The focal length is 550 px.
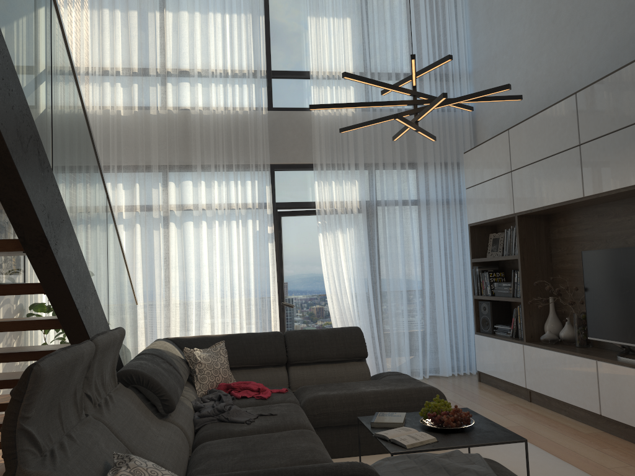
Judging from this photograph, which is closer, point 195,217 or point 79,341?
point 79,341

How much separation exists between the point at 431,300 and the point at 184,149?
129 inches

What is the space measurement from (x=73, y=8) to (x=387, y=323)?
4798 mm

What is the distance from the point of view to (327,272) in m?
6.01

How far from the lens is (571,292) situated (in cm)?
476

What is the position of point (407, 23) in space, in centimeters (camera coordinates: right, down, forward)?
(106, -255, 653)

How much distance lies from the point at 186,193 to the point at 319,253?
5.48 ft

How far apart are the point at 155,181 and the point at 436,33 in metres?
3.66

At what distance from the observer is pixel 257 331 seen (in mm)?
5869

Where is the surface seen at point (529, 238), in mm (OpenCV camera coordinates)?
(1934, 3, 5007)

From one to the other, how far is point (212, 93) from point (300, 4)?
161 cm

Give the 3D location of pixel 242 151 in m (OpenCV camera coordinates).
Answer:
(-0.82, -0.94, 6.00)

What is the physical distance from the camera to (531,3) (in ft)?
17.3

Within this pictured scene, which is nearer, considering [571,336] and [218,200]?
[571,336]

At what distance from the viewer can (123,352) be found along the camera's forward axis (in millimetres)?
3723

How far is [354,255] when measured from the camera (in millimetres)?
6053

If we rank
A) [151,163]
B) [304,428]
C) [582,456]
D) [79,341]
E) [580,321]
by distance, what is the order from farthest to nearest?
1. [151,163]
2. [580,321]
3. [582,456]
4. [304,428]
5. [79,341]

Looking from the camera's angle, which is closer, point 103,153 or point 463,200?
point 103,153

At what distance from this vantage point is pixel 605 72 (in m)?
4.27

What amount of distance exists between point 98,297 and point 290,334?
1872 millimetres

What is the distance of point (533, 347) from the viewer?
4769mm

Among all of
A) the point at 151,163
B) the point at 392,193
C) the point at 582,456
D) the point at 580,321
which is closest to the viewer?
the point at 582,456

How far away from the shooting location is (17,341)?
4.90 meters
